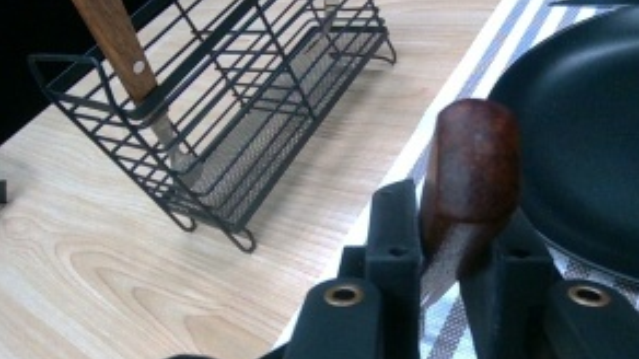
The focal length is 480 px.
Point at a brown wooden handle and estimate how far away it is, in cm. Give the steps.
Position in the image: (117, 25)
Opposite edges: (86, 22), (122, 2)
Span in pixels = √((122 - 86)² + (22 - 2)²) = 41 px
Physical span ≈ 1.6 cm
Depth = focal length · physical span / span in pixels = 480 · 1.6 / 41 = 18.7 cm
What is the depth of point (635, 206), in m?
0.242
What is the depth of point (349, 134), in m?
0.361
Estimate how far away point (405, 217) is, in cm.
9.0
